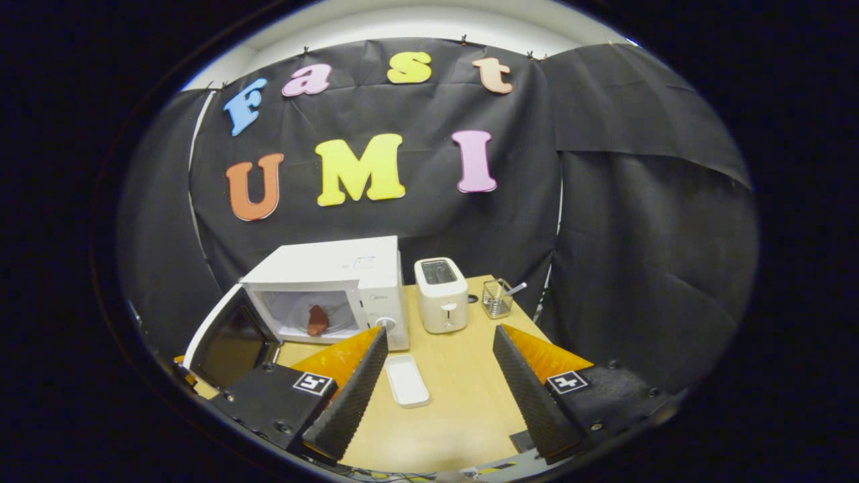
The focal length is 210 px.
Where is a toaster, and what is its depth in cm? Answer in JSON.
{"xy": [443, 286], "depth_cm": 54.0}
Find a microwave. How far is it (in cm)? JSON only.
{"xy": [338, 277], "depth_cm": 42.1}
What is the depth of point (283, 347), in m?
0.444
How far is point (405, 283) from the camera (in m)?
0.933
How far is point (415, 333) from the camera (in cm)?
57.0
